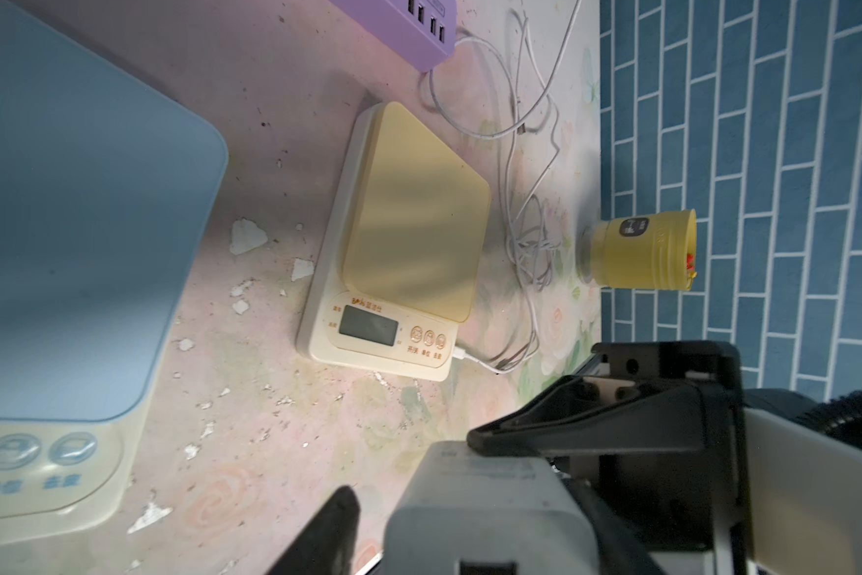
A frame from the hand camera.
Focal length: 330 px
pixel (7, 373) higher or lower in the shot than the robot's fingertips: Higher
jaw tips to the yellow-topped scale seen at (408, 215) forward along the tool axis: 0.174 m
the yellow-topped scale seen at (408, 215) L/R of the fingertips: Left
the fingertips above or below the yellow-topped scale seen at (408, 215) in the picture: Below
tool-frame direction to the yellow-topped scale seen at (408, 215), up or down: Up
